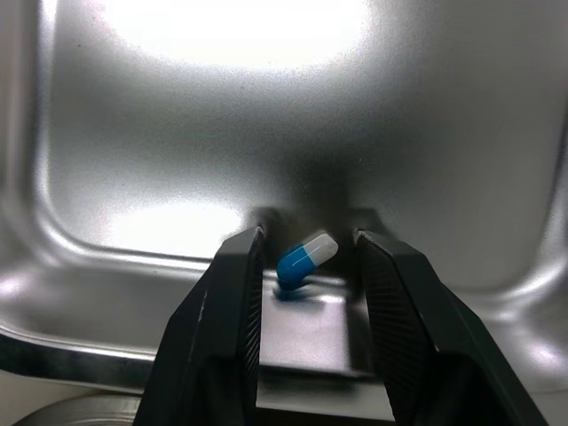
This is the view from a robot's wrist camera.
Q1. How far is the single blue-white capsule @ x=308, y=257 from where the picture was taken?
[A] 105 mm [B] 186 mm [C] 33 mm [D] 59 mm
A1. A

